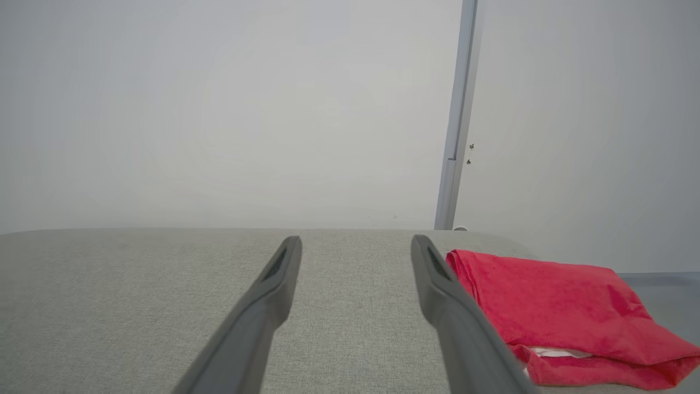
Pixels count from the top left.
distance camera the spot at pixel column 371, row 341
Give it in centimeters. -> The camera is 26.4 cm from the spot at pixel column 371, row 341.
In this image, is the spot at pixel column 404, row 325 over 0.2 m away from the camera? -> Yes
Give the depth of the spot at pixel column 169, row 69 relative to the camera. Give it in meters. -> The spot at pixel column 169, row 69 sits about 0.539 m away.
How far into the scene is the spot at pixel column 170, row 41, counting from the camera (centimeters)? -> Looks like 51.9 cm.
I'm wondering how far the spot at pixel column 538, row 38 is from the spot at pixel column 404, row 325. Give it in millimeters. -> Around 651 mm, point to point.
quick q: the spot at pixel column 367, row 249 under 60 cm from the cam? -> Yes
